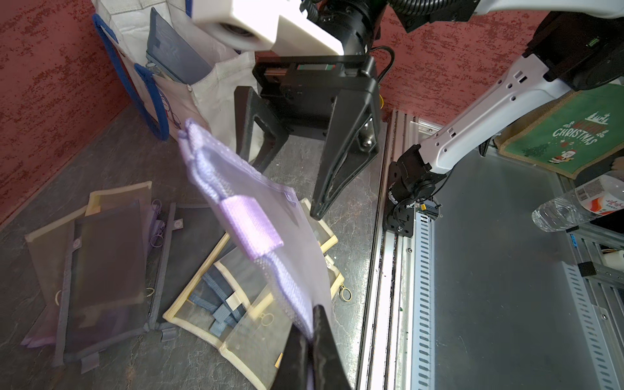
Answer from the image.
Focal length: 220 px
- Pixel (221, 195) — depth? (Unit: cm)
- 7.4 centimeters
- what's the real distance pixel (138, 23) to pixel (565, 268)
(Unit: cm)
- 110.7 centimeters
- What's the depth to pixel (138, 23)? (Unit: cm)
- 46.2 centimeters
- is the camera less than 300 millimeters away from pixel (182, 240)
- No
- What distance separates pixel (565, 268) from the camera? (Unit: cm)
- 52.8 centimeters
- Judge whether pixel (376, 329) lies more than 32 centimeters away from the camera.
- Yes
